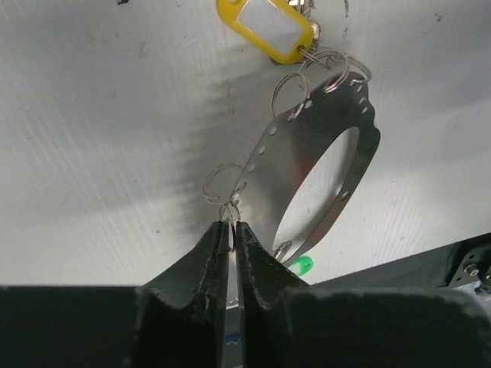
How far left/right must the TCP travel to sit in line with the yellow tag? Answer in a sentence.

Compared with the fingertips, the yellow tag sits off to the side by 0.015 m to the right.

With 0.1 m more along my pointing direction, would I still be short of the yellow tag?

No

